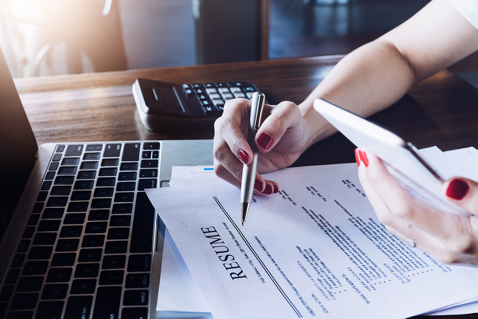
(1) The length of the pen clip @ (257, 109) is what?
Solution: 4.2 cm.
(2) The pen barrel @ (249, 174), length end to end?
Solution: It measures roughly 6.4 cm.
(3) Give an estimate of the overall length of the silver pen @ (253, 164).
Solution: 13.4 cm.
